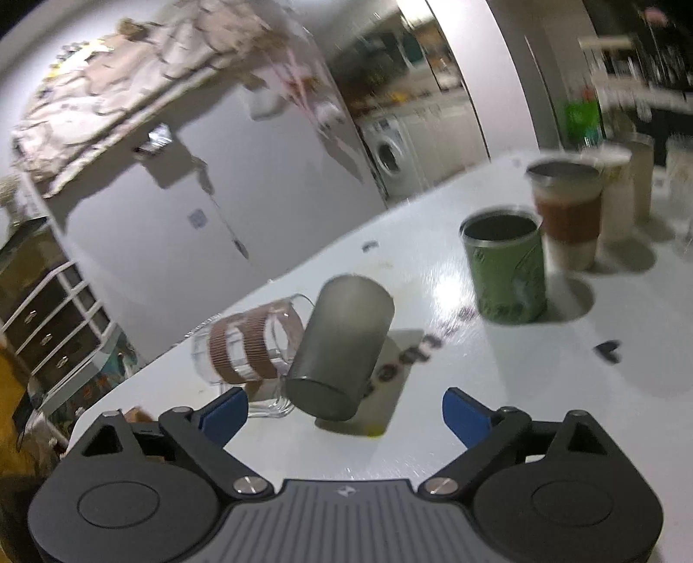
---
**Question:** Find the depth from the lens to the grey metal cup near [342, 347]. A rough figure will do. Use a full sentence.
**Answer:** The camera is separated from the grey metal cup near [342, 347] by 24 centimetres.

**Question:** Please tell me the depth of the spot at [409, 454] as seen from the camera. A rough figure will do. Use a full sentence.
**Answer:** The spot at [409, 454] has a depth from the camera of 20 centimetres.

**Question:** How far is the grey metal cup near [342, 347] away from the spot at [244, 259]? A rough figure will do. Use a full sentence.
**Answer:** A straight line from the grey metal cup near [342, 347] to the spot at [244, 259] would be 95 centimetres long.

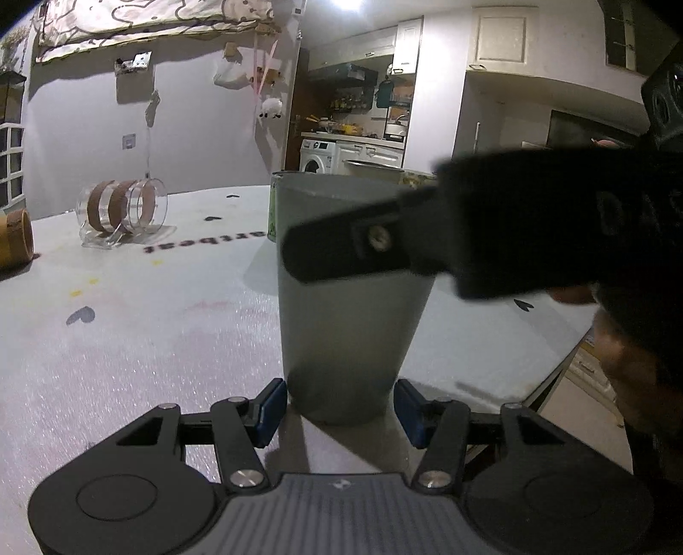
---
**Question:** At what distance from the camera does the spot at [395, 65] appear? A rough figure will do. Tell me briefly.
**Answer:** The depth at the spot at [395, 65] is 182 centimetres.

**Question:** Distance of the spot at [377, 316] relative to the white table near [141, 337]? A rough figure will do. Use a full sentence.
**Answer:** As the crow flies, the white table near [141, 337] to the spot at [377, 316] is 17 centimetres.

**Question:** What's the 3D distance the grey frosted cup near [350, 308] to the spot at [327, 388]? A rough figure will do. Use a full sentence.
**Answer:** The estimated distance from the spot at [327, 388] to the grey frosted cup near [350, 308] is 4 centimetres.

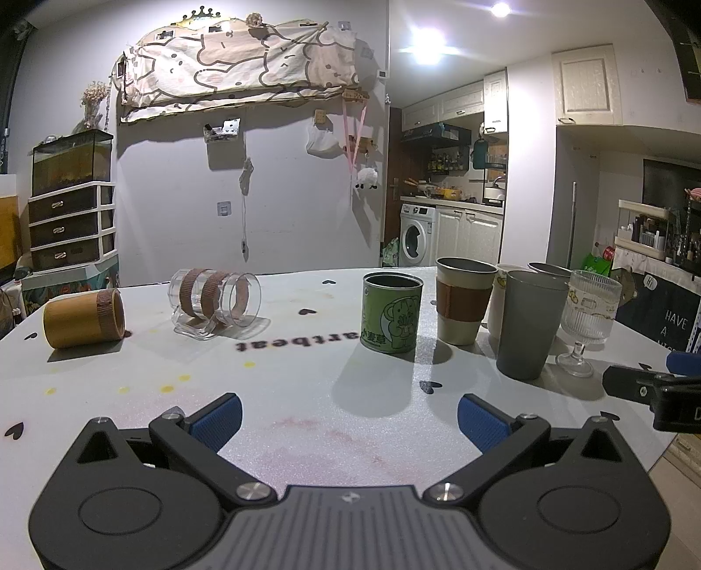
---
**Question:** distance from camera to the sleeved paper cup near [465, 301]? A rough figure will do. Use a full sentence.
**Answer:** In camera coordinates, the sleeved paper cup near [465, 301] has a depth of 38 centimetres.

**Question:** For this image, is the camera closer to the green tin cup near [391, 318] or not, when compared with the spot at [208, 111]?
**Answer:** Yes

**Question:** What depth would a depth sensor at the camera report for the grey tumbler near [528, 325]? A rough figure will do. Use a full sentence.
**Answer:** In camera coordinates, the grey tumbler near [528, 325] has a depth of 31 centimetres.

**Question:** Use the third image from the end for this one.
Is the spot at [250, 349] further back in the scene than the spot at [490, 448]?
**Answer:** Yes

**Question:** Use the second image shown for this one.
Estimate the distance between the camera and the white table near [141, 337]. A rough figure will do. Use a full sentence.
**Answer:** Measured from the camera, the white table near [141, 337] is 19 centimetres away.

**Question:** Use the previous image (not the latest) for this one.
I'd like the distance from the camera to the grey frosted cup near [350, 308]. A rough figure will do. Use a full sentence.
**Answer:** The image puts the grey frosted cup near [350, 308] at a depth of 11 centimetres.

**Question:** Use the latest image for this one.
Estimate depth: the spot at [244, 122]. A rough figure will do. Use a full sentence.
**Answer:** The distance between the lens and the spot at [244, 122] is 103 centimetres.

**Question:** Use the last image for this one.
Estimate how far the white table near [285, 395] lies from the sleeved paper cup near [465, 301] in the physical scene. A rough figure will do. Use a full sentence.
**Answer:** The white table near [285, 395] lies at a distance from the sleeved paper cup near [465, 301] of about 24 centimetres.

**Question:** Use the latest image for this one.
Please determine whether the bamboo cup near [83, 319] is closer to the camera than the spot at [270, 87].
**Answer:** Yes

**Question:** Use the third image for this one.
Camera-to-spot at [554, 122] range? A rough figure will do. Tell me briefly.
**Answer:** The spot at [554, 122] sits 133 centimetres from the camera.

